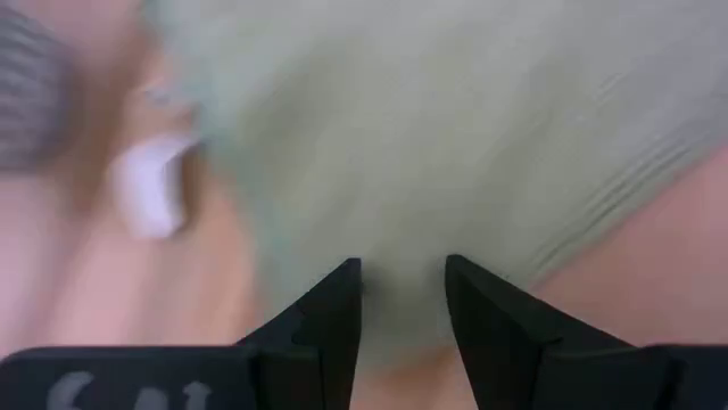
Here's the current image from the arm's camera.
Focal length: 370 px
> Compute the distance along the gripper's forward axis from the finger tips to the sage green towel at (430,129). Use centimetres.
Around 2.9 cm.
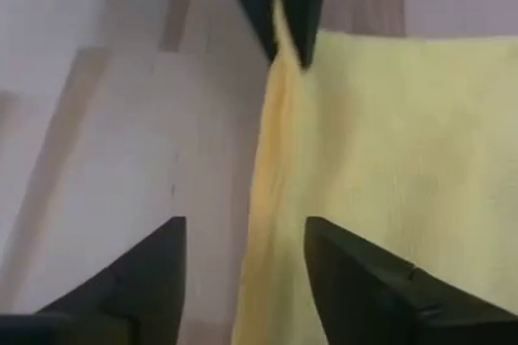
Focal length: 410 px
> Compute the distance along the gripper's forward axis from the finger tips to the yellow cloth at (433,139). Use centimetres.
Around 3.8 cm.
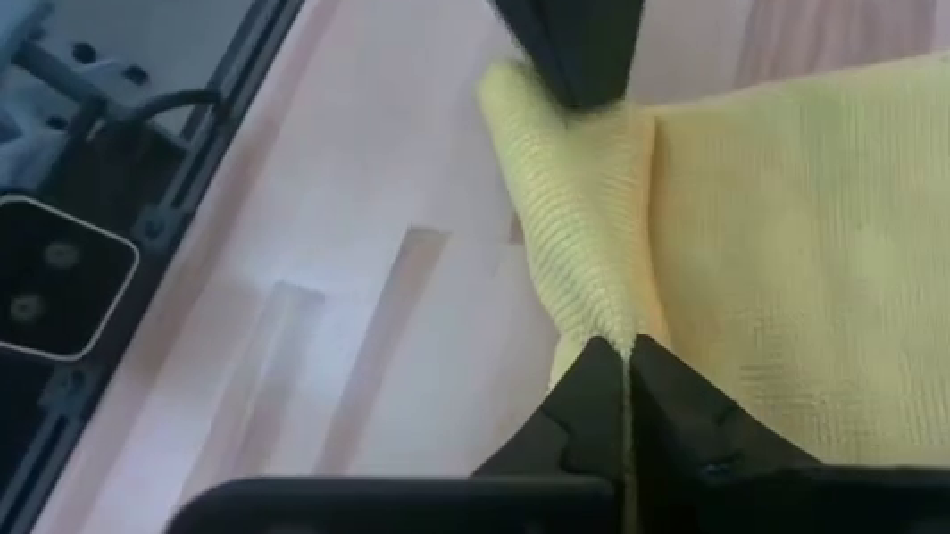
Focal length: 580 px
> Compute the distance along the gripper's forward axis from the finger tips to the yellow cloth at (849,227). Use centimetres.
Around 3.0 cm.
